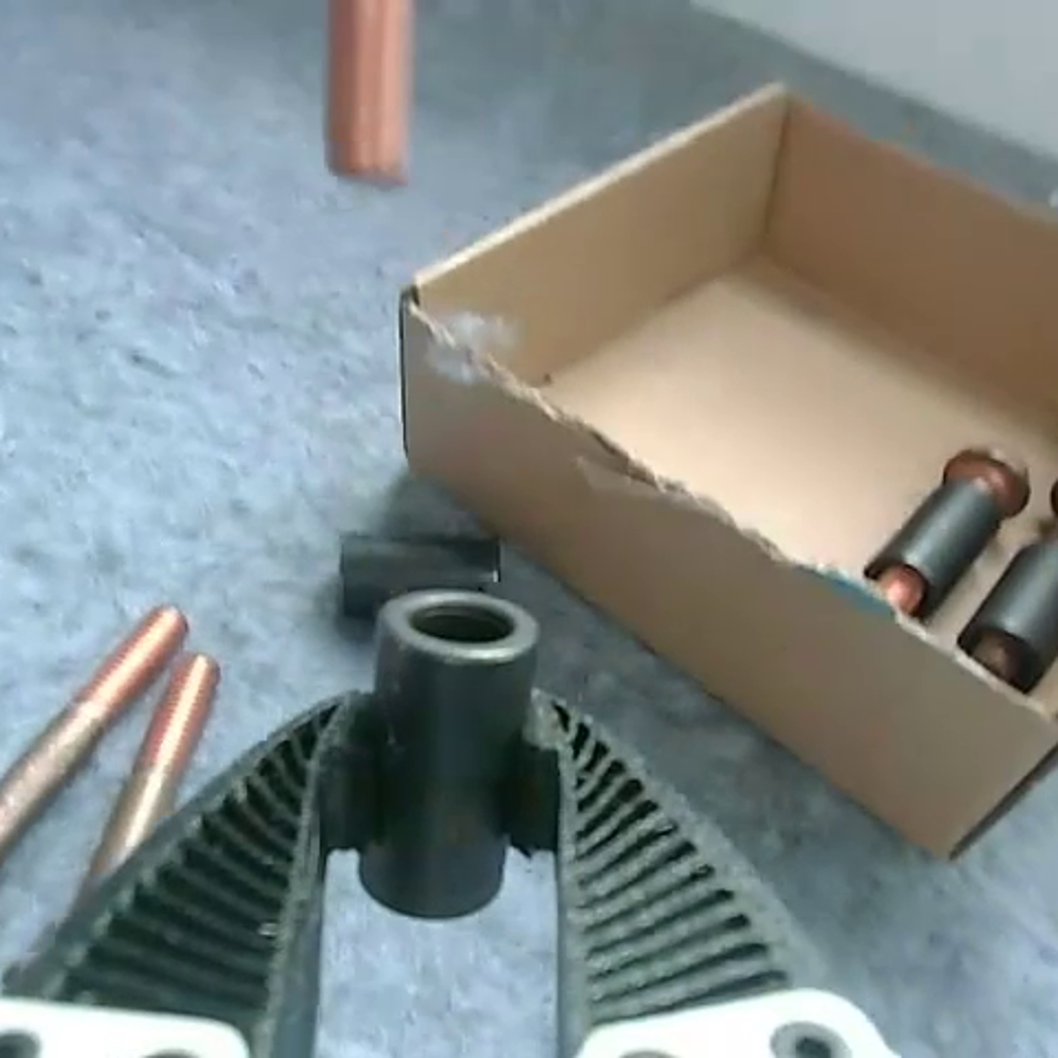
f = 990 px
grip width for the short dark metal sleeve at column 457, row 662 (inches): 0.6
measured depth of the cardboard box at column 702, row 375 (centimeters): 28.4
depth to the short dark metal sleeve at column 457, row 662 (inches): 4.1
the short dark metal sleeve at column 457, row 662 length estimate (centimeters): 3.8
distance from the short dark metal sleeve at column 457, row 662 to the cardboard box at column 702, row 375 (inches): 7.8
